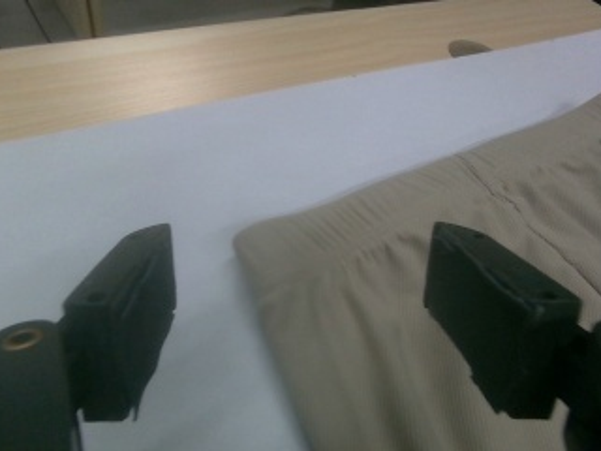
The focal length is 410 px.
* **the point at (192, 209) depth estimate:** 6.3 in
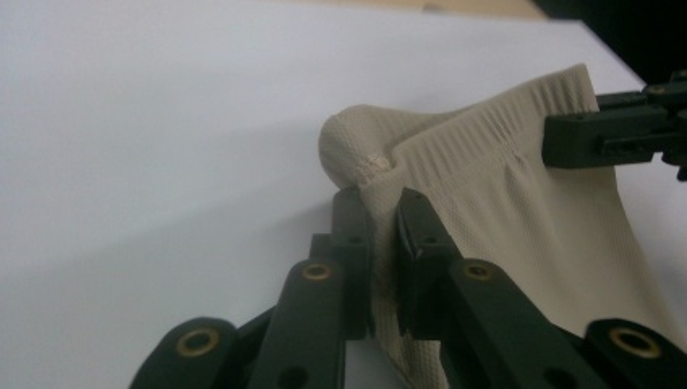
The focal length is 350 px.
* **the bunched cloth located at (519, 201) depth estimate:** 6.6 in
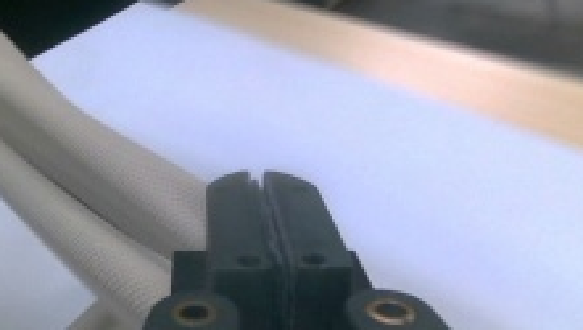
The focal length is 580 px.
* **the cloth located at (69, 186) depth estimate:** 5.8 in
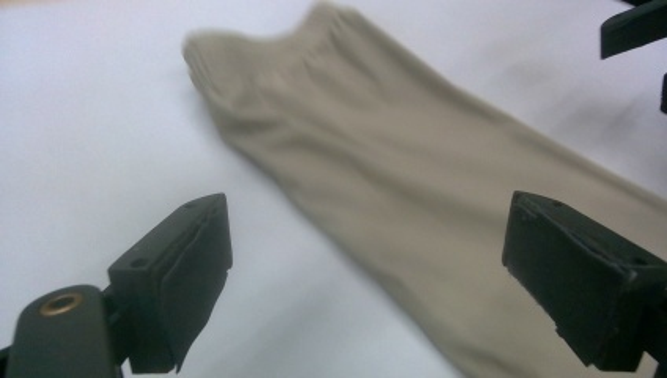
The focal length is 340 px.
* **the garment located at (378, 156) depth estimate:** 8.3 in
